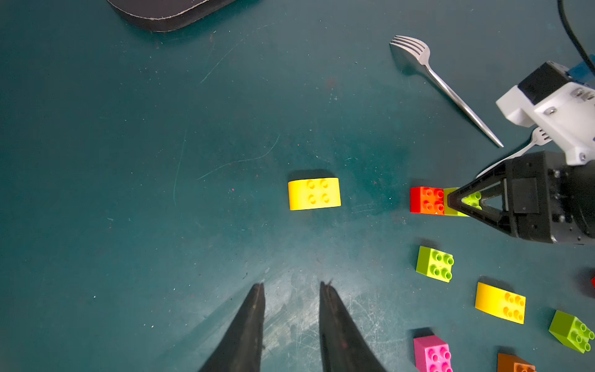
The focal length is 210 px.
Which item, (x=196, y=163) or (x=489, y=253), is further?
(x=489, y=253)

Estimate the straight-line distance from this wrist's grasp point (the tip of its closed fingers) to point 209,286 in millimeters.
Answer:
169

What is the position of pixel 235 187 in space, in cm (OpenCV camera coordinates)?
(-6.8, 0.8, 24.3)

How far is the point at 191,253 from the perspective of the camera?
0.742 ft

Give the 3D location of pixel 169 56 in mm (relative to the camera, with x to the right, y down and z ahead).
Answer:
(-148, -137, 248)

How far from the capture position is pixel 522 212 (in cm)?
16.3

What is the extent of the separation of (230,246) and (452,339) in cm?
30.1

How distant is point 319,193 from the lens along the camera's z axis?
23.8 cm

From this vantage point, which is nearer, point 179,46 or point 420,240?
point 179,46

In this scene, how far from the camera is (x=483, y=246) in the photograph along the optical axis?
290 millimetres

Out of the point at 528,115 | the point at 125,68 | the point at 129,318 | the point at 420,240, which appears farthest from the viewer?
the point at 420,240

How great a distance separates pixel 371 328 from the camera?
0.25 meters

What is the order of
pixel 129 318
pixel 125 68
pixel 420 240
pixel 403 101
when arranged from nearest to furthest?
pixel 129 318 → pixel 125 68 → pixel 420 240 → pixel 403 101

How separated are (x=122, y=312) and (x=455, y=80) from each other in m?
0.51

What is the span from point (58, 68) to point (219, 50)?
6.75 inches

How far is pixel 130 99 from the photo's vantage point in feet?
0.77

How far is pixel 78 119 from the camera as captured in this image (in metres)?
0.22

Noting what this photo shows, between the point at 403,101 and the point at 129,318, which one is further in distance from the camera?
the point at 403,101

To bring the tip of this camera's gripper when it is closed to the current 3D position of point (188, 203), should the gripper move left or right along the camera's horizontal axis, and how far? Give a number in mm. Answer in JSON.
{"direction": "left", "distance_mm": 117}

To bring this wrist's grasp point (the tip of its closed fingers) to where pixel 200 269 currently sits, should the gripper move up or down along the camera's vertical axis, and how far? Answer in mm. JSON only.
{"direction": "down", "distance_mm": 40}

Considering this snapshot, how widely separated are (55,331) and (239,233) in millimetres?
187

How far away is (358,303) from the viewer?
0.821ft

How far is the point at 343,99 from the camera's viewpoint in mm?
281

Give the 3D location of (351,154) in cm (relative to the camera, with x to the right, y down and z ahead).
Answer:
(7.5, -3.1, 27.3)

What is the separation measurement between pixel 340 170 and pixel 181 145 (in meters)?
0.19

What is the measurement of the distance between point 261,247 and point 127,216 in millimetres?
144

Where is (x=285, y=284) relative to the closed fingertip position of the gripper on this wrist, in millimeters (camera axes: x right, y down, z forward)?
(-10, 62, 144)
